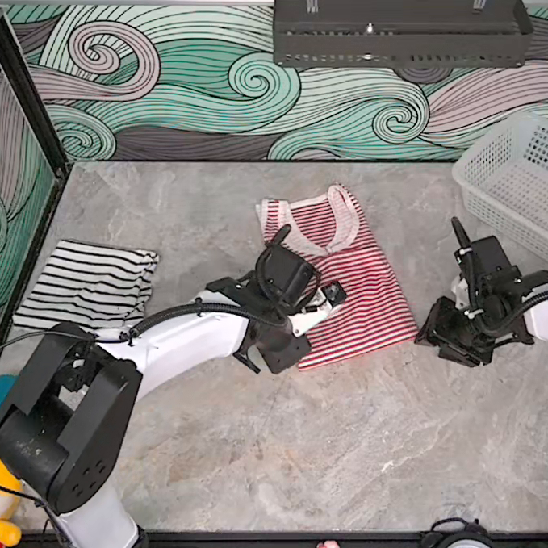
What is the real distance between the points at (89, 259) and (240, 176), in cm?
33.8
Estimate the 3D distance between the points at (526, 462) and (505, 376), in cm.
13.1
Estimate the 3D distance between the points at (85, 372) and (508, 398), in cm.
66.3
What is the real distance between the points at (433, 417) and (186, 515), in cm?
38.2
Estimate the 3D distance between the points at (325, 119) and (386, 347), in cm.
48.6
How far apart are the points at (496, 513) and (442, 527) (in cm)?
7.8
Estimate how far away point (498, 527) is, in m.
0.794
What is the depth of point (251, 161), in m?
1.254
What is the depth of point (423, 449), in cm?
86.2
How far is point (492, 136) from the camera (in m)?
1.154
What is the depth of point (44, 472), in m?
0.455
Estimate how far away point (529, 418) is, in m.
0.889
